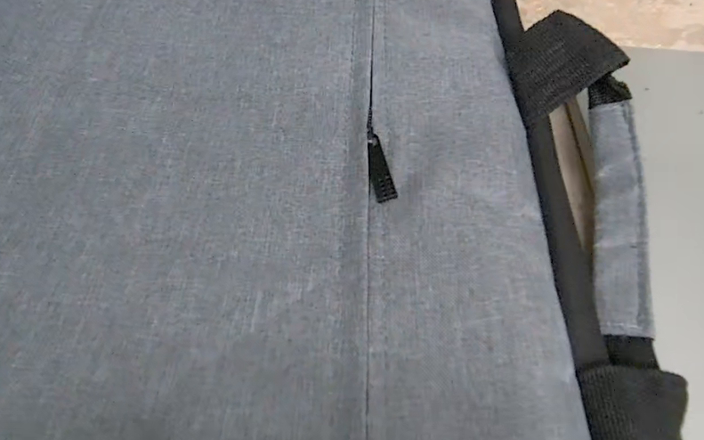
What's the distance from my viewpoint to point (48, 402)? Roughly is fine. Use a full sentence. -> Looking through the camera, point (48, 402) is about 17 cm away.
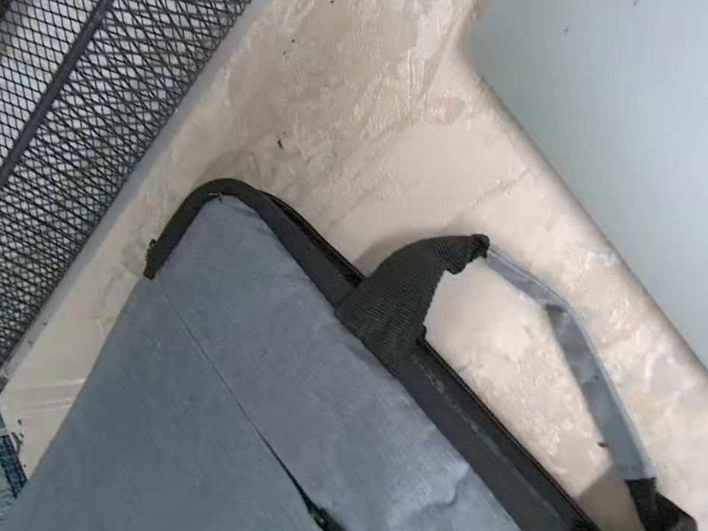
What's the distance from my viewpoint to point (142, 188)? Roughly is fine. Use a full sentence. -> Looking through the camera, point (142, 188) is about 37 cm away.
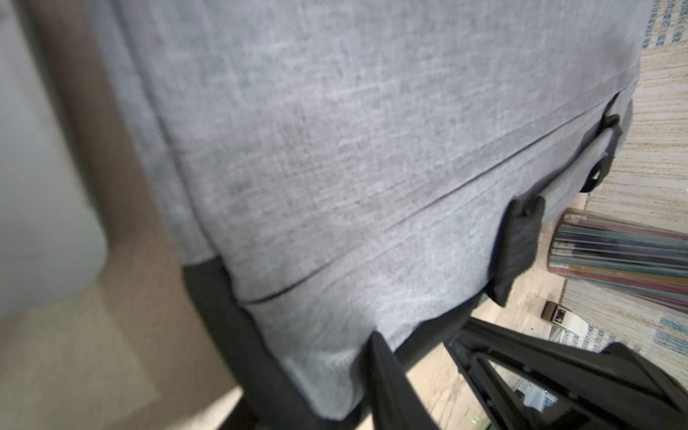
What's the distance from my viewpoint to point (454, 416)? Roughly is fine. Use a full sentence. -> Looking through the camera, point (454, 416) is about 23 cm away.
